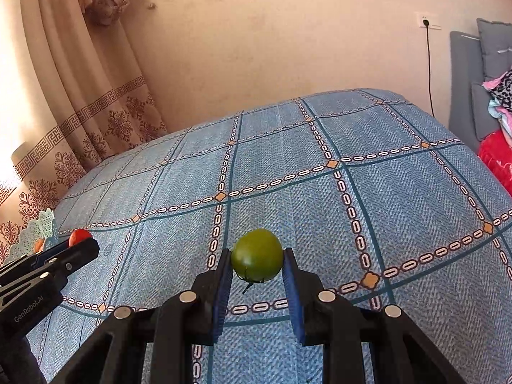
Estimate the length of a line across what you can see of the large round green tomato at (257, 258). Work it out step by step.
Real size ≈ 2.6 cm
Opposite edges: (247, 233), (267, 280)
Size in pixels = √((267 - 247)² + (280 - 233)²) = 51 px
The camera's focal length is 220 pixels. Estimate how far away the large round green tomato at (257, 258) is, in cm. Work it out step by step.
Depth = focal length × real size / size in pixels = 220 × 2.6 / 51 = 11.2 cm
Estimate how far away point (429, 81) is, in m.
0.813
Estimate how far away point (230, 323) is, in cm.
13.8
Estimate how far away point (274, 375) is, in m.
0.103
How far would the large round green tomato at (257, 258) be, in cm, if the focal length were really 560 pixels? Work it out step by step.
Depth = focal length × real size / size in pixels = 560 × 2.6 / 51 = 28.5 cm
